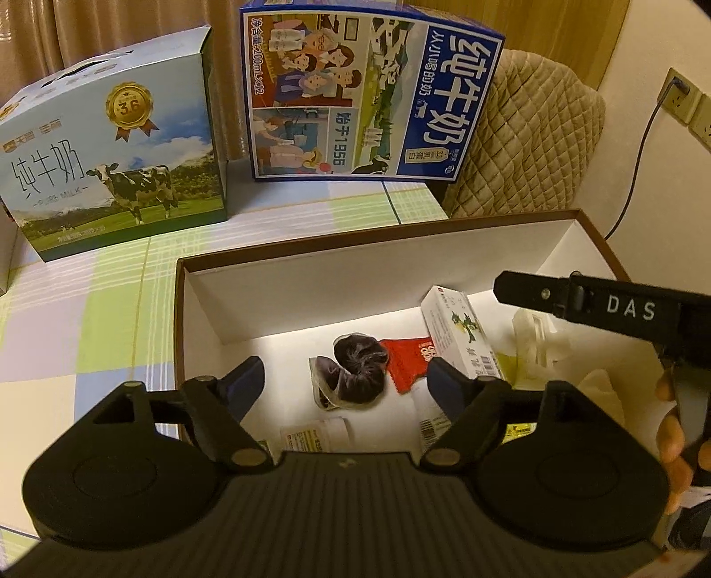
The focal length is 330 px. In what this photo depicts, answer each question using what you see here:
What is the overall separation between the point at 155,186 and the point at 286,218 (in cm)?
15.4

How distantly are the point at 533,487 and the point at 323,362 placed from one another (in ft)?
0.657

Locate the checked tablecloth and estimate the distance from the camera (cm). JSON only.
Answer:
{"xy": [88, 320], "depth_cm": 26.8}

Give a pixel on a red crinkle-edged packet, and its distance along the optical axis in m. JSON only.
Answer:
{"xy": [410, 362], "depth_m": 0.260}

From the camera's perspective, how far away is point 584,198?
2.016ft

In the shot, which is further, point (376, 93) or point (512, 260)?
point (376, 93)

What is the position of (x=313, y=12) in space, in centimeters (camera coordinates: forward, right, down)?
(23.6, -3.3, -25.7)

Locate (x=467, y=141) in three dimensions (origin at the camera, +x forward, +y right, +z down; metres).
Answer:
(0.381, 0.154, -0.182)

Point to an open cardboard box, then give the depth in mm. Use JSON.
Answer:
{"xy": [311, 284], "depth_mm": 236}

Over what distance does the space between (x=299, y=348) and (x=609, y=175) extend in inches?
28.41

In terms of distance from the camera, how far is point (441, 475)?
0.185ft

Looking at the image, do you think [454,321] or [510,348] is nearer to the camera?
[454,321]

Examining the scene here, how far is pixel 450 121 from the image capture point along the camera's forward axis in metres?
0.355

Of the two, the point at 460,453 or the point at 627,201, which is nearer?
the point at 460,453

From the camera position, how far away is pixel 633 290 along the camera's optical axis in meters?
0.089

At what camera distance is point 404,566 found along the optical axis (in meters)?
0.035

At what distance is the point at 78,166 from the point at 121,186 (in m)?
0.055

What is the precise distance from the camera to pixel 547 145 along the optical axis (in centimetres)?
49.8

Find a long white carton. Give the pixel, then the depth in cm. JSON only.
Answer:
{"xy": [462, 331], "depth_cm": 24.9}

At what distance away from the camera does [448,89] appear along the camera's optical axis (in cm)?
31.8

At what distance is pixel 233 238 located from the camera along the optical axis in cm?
35.0
